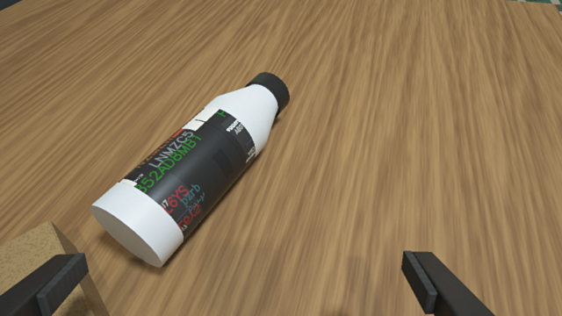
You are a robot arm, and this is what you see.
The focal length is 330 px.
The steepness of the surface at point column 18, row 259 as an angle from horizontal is 0 degrees.
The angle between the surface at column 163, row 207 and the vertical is 45 degrees.
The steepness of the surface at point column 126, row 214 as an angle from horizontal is 19 degrees.
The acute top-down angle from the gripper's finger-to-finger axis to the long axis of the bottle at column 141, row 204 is 60 degrees.
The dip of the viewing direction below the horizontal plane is 46 degrees.
